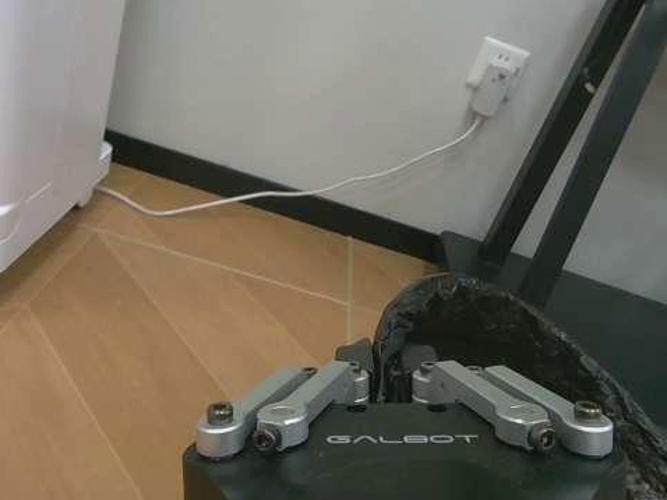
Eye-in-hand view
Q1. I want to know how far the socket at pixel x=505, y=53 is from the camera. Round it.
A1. 91 cm

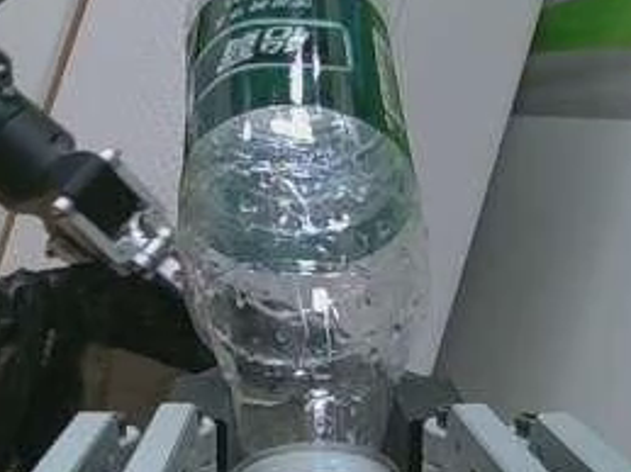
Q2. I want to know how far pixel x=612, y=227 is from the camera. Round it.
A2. 106 cm

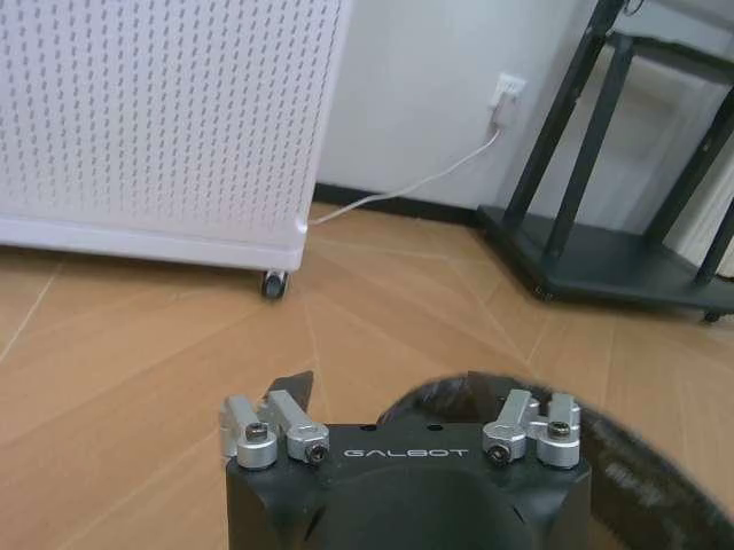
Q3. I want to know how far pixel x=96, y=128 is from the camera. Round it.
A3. 59 cm

